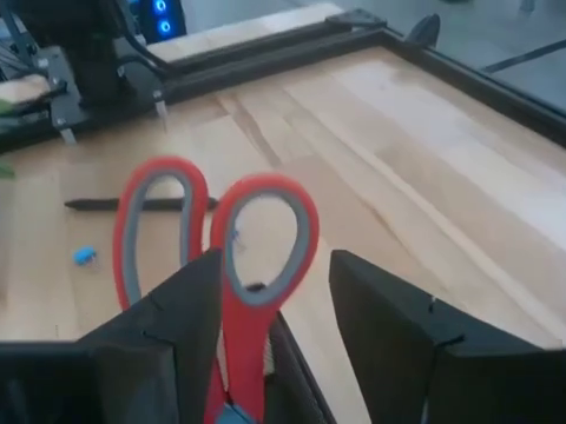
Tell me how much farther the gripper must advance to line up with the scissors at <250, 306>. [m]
0.019 metres
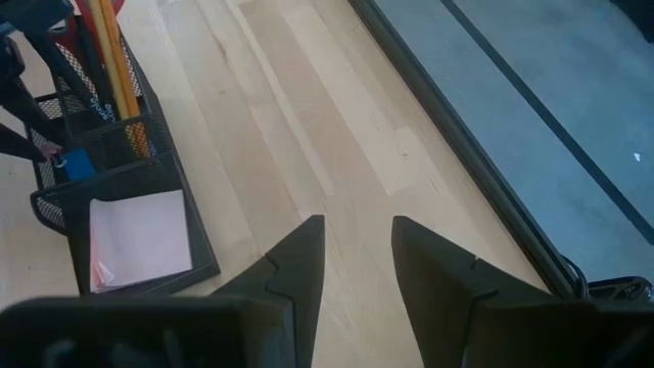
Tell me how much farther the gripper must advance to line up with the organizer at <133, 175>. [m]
0.163 metres
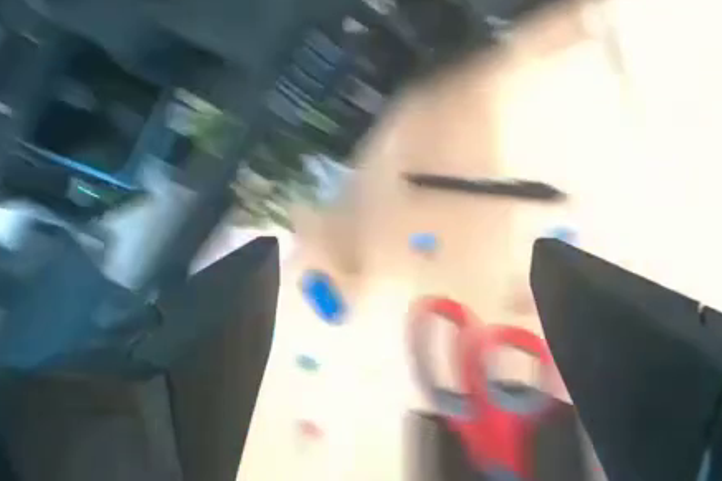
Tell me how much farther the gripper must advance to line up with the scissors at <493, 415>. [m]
0.109 metres
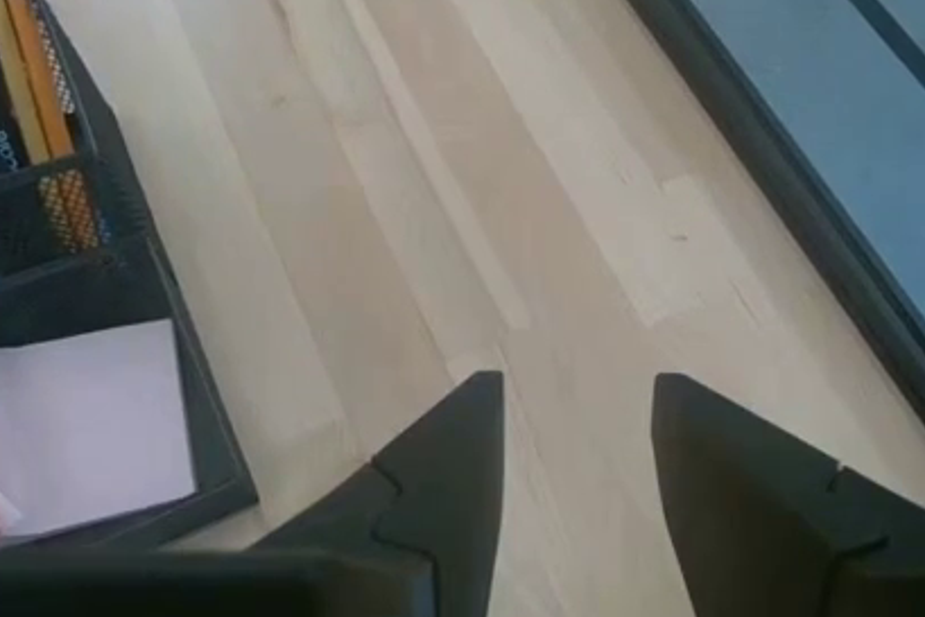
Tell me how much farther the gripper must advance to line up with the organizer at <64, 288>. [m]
0.158 metres
